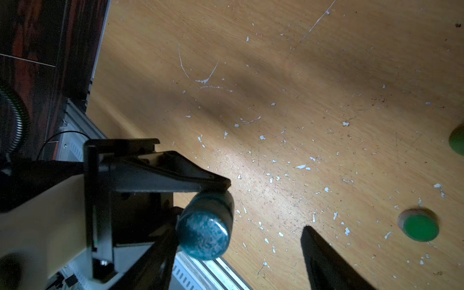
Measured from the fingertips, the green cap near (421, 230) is 9.7 inches away.
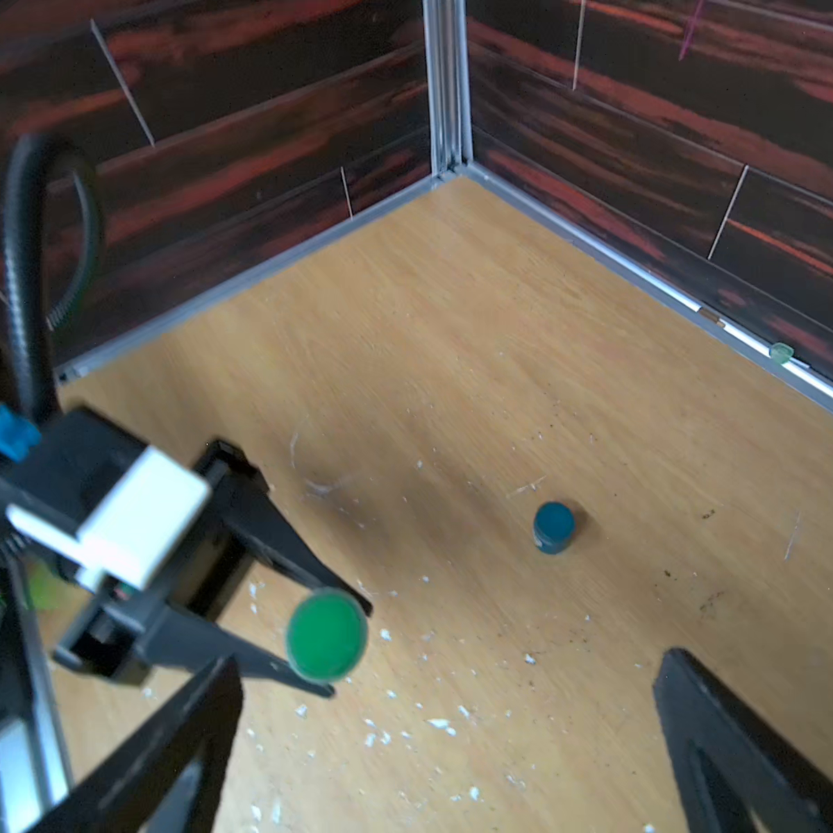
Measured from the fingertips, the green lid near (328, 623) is 4.0 inches away.
